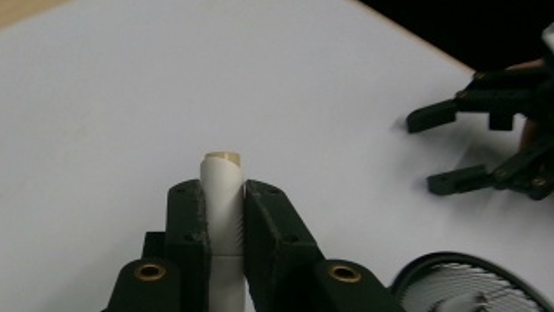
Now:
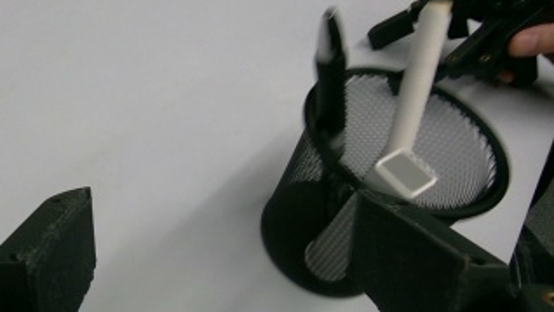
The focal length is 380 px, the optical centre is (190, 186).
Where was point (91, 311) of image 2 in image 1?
out of view
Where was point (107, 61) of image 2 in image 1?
[128, 145]
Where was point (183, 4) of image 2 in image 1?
[209, 67]
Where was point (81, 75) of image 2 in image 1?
[100, 165]
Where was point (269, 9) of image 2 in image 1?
[300, 76]
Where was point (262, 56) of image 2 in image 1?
[294, 141]
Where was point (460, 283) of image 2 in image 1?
on the gripper
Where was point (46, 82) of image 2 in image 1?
[62, 174]
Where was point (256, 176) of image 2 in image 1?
hidden
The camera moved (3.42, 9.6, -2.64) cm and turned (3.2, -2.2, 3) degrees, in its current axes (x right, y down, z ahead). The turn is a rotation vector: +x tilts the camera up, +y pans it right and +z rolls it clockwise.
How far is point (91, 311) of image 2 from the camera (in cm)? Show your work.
In image 1: out of view, so can't triangulate
Depth by eye ~ 20.6 cm
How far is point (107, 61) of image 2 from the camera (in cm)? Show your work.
In image 1: (128, 145)
Lens distortion: small
Without the rotation = (128, 145) rotated by (-3.2, 2.2, -3) degrees = (142, 169)
Shift in y = 169 - 61 = 108 px
Pixels from centre = 169 - 186 = -17 px
Depth = (focal length * move down - pixels from centre * move ahead) / shift = (380 * 9.6 - (-17) * (-2.64)) / 108 = (3648 - 44.88) / 108 = 3603.12 / 108 = 33.4 cm
